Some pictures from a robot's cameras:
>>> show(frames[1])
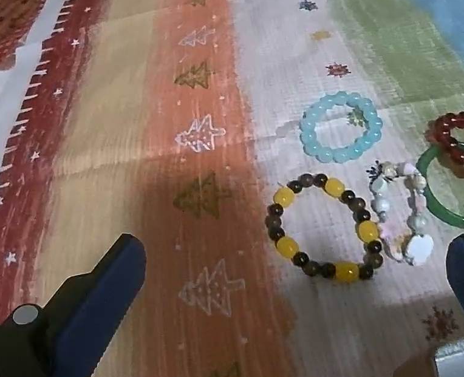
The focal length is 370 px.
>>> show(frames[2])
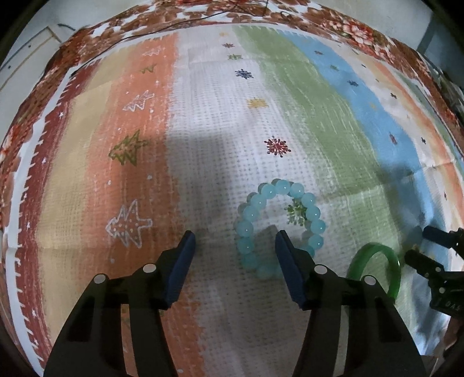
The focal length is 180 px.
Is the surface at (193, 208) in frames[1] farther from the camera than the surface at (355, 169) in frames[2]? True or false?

true

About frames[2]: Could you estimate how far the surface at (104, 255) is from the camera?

10.4 cm

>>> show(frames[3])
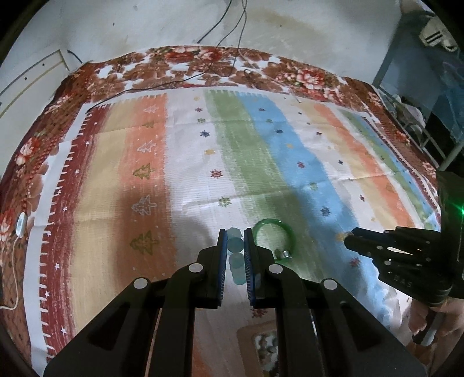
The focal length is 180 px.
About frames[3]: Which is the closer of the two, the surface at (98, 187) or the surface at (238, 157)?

the surface at (98, 187)

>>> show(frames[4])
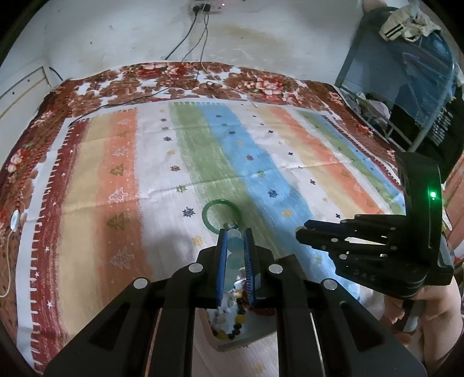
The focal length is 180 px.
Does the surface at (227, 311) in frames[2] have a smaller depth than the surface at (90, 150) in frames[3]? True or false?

true

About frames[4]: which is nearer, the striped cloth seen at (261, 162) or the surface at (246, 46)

the striped cloth seen at (261, 162)

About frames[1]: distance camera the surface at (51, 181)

31.1 cm

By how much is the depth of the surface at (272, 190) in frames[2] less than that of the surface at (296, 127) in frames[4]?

54.3 cm

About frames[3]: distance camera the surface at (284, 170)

36.0 cm

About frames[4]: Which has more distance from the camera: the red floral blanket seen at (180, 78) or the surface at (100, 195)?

the red floral blanket seen at (180, 78)

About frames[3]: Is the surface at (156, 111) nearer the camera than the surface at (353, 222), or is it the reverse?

the surface at (353, 222)

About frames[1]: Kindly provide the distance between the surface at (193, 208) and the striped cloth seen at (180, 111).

10.2 cm

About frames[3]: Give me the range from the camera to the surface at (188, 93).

48.4 cm

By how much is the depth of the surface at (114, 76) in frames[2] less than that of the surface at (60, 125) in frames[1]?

16.1 cm

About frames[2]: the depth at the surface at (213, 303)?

10.0 cm

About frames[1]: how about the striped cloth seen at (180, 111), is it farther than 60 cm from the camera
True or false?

false

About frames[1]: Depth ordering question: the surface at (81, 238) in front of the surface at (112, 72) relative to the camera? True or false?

true

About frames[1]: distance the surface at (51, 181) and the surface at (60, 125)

7.1 cm

